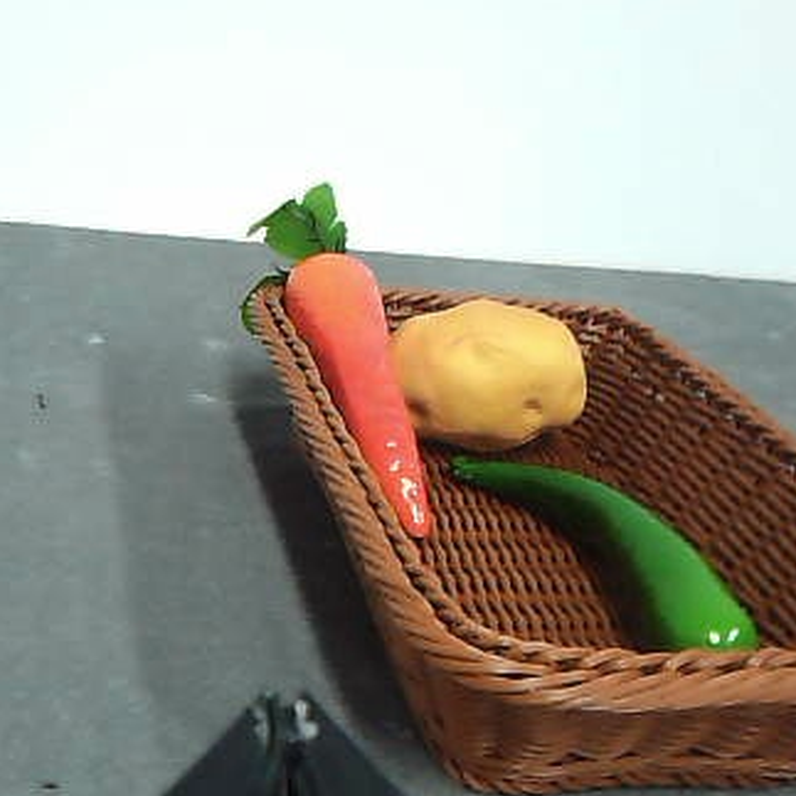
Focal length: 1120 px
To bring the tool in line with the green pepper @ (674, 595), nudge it right.
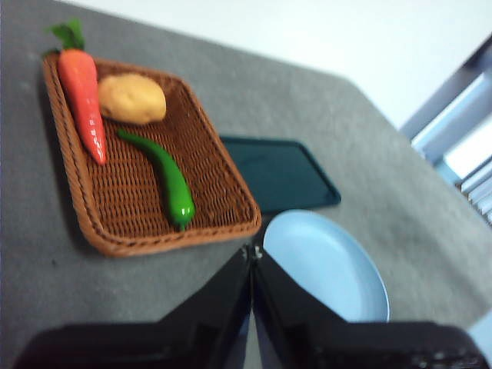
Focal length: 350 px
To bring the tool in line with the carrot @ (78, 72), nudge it left.
